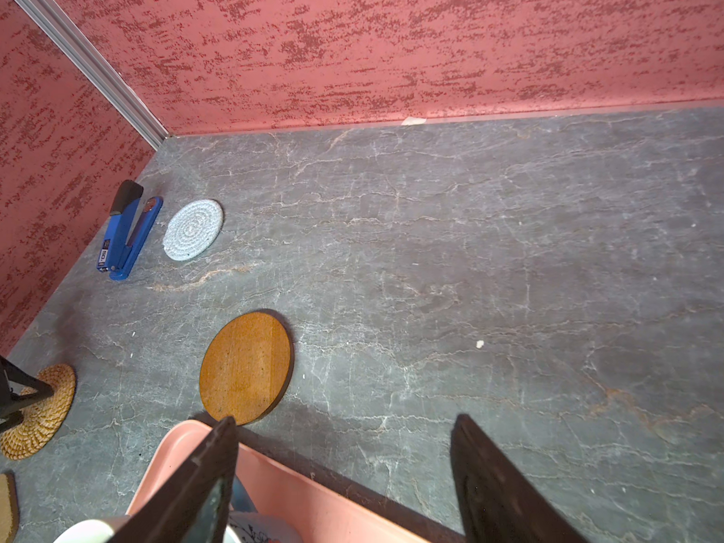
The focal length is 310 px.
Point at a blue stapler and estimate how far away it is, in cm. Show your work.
Position in the image: (119, 252)
Edge pixels: (106, 271), (143, 190)
Apparent size = √((143 - 106)² + (271 - 190)²) = 89 px
Actual size ≈ 13.8 cm
Distance = focal length · actual size / apparent size = 310 · 13.8 / 89 = 48.1 cm
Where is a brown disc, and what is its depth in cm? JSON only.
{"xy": [248, 359], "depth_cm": 33.2}
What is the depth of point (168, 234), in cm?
49.3
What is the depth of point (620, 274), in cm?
26.9
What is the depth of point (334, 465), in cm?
26.7
